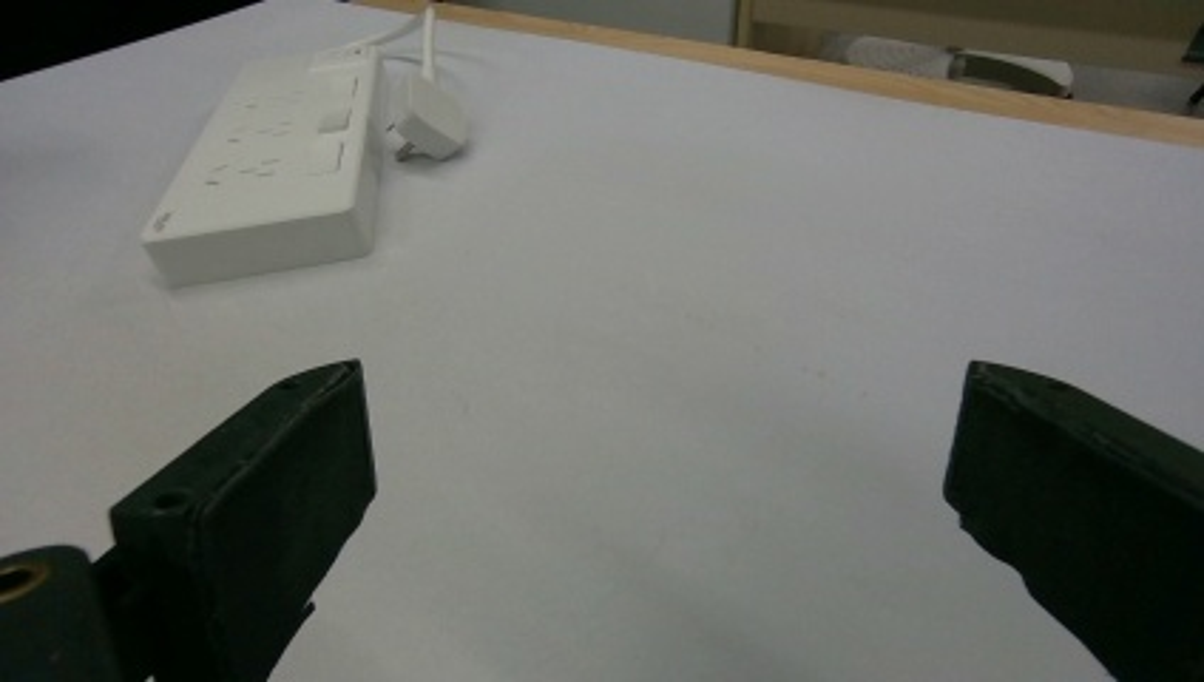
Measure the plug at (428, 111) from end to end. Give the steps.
Physical size ≈ 4.1 cm
Edge pixels: (428, 78), (428, 154)
Size in the image = 154 - 78 = 76 px
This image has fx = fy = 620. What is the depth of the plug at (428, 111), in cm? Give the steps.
Distance from the camera = focal length · physical size / size in the image = 620 · 4.1 / 76 = 33.4 cm
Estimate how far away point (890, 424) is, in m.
0.19
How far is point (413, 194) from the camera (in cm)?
30.9
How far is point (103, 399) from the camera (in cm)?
21.6
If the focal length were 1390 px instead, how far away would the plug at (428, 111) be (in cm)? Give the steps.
Distance from the camera = focal length · physical size / size in the image = 1390 · 4.1 / 76 = 75.0 cm
